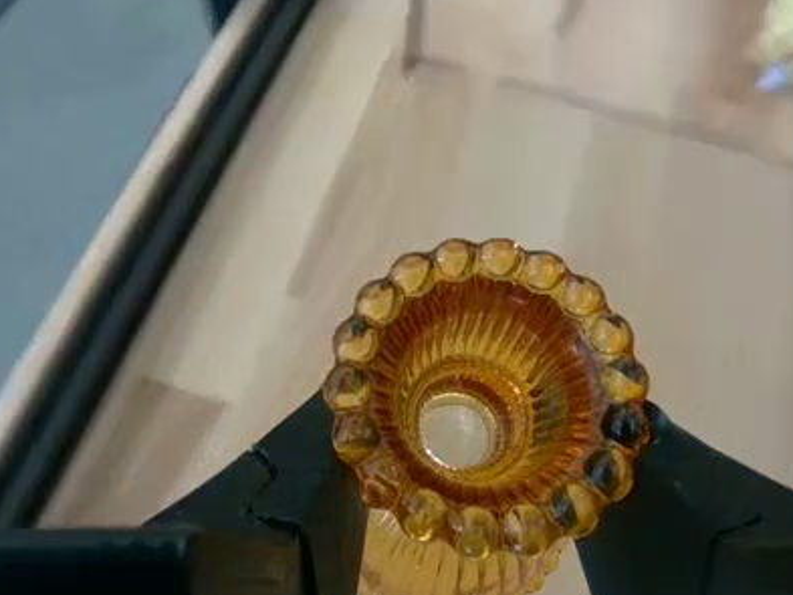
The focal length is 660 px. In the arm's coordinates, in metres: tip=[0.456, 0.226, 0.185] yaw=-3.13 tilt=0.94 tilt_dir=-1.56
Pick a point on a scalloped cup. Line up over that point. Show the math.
Scalloped cup: pixel (574, 513)
Spot straight below the gripper: (465, 398)
Error right in the picture ≈ 0.010 m
Error up in the picture ≈ -0.026 m
Picture right, in the arm's axes = (cos(yaw), sin(yaw)) = (cos(-3.13), sin(-3.13)) = (-1.000, -0.012)
Picture up, in the arm's axes = (-sin(yaw), cos(yaw)) = (0.012, -1.000)
Move = error right × picture right + error up × picture up = 0.010 × (-1.000, -0.012) + (-0.026) × (0.012, -1.000) = (-0.010, 0.026) m
Target = tip + move = (0.456, 0.226) + (-0.010, 0.026) = (0.446, 0.252) m
Distance to move = √((-0.010)² + 0.026²) = 0.028 m
Lined up already (within 0.02 m)? 0.028 ≥ 0.02, so no
